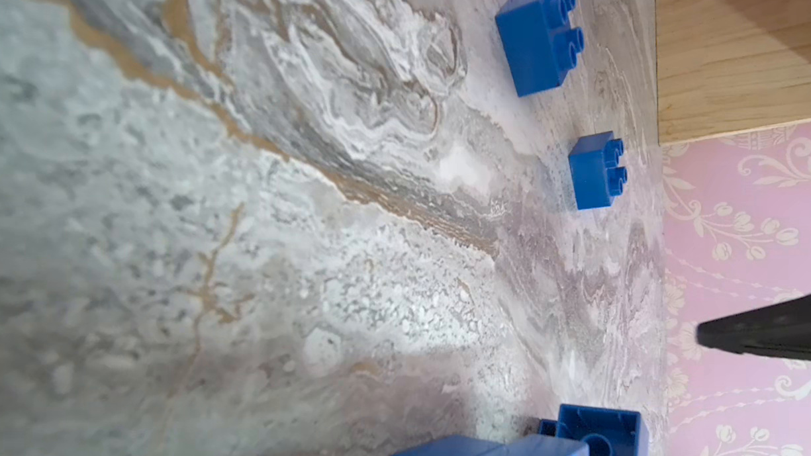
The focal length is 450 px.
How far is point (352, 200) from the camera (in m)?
0.108
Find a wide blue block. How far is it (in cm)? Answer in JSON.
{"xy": [600, 175], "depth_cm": 24.9}
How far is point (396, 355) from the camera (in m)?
0.121
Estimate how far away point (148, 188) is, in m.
0.070
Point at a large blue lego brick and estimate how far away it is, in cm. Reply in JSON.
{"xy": [543, 43], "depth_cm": 17.6}
